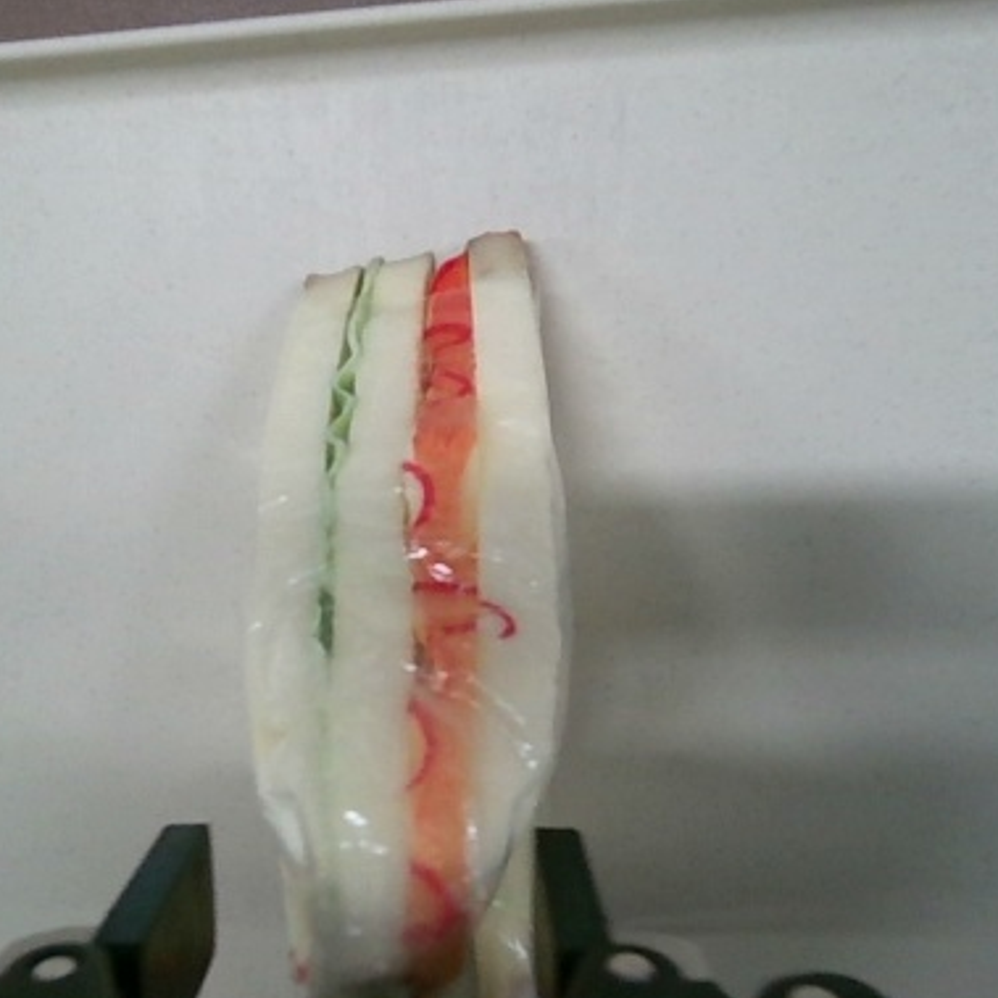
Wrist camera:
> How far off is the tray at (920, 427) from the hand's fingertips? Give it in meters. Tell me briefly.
The tray at (920, 427) lies roughly 0.136 meters from the fingertips.
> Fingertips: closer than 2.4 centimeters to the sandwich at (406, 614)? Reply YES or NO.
NO
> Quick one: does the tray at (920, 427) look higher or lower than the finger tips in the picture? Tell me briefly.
The tray at (920, 427) is higher in the picture.
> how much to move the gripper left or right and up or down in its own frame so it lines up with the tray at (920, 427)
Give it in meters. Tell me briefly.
Go 0.106 meters right and 0.068 meters up.
